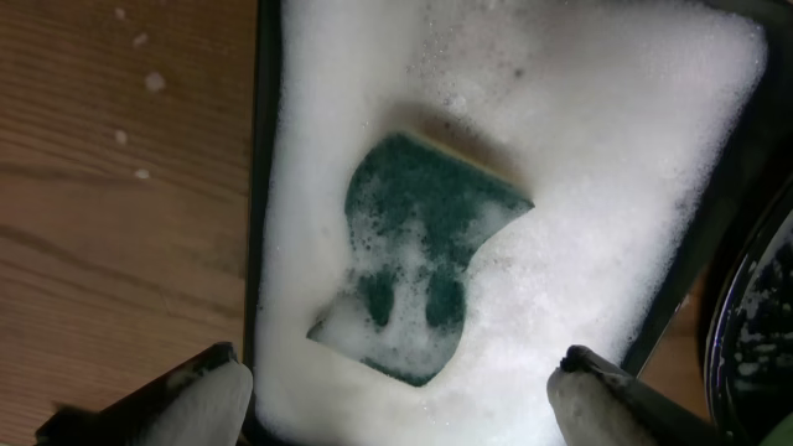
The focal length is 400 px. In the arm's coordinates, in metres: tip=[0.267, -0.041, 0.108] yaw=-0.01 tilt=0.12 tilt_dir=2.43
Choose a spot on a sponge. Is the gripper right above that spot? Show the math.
Sponge: at (421, 253)
Going straight down, the gripper lands at: (417, 215)
Gap right in the picture ≈ 0.002 m
Gap up in the picture ≈ -0.020 m
Picture right, in the arm's axes = (cos(yaw), sin(yaw)) = (cos(-0.01), sin(-0.01)) = (1.000, -0.010)
Picture up, in the arm's axes = (-sin(yaw), cos(yaw)) = (0.010, 1.000)
Move = gap right × picture right + gap up × picture up = 0.002 × (1.000, -0.010) + (-0.020) × (0.010, 1.000) = (0.002, -0.020) m
New position = tip + move = (0.267, -0.041) + (0.002, -0.020) = (0.269, -0.061) m
Length of the move = √(0.002² + (-0.020)²) = 0.02010 m
Lined up (within 0.02 m)? 0.02010 ≥ 0.02, so no
